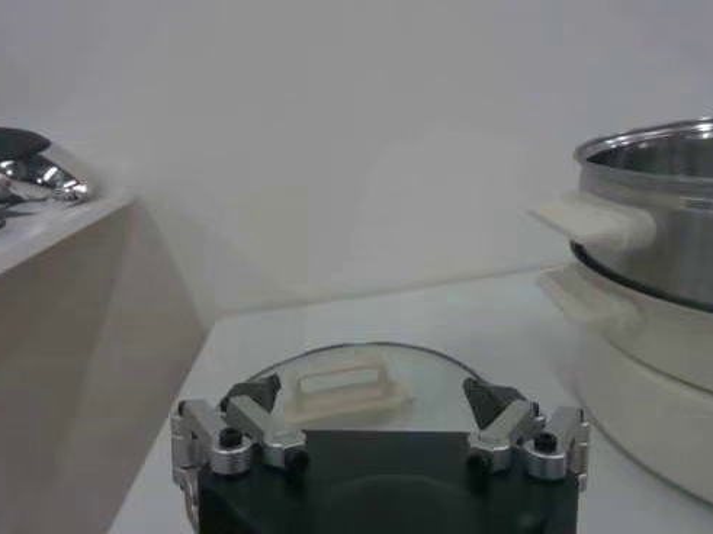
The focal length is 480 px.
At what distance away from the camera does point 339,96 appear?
24.13 inches

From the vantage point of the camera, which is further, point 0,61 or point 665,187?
point 0,61

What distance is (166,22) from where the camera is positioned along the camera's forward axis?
57.7 centimetres

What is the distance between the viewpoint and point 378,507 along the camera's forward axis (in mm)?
125

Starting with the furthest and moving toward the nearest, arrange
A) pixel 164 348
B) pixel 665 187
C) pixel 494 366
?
pixel 164 348, pixel 494 366, pixel 665 187

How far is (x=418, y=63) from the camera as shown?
1.972ft

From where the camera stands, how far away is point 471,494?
5.15 inches

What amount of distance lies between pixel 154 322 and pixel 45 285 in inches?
6.37

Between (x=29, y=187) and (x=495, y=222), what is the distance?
60.0 centimetres

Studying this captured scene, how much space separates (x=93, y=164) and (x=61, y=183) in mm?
71

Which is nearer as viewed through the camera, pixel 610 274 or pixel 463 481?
pixel 463 481

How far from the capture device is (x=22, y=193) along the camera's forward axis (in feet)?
1.857

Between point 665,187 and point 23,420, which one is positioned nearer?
point 665,187

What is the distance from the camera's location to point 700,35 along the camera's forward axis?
592 millimetres

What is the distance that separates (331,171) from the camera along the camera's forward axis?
0.646 m

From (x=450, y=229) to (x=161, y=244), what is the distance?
1.345 ft

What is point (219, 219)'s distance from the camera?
26.17 inches

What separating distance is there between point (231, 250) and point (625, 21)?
0.589m

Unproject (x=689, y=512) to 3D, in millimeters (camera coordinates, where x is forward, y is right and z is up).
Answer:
(314, 222, -164)

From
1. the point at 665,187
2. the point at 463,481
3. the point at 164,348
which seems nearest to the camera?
the point at 463,481

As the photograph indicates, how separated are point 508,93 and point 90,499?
944 millimetres

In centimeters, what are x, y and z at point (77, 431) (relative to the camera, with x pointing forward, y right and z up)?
(77.9, -45.9, -27.1)

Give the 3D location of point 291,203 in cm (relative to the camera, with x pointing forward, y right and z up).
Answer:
(66.0, -9.0, 8.7)
